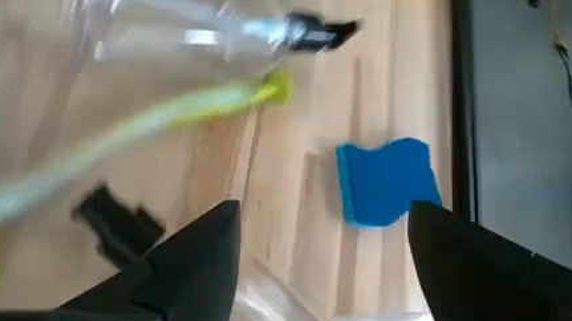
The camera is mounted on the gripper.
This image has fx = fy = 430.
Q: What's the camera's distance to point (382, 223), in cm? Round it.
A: 34
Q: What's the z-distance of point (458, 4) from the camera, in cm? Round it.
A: 51
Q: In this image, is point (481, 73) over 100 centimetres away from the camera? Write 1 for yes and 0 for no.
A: 1
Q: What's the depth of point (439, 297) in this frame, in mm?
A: 91
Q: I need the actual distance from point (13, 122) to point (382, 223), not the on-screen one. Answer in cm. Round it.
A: 26
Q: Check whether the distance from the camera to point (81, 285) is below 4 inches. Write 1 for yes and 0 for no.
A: 0
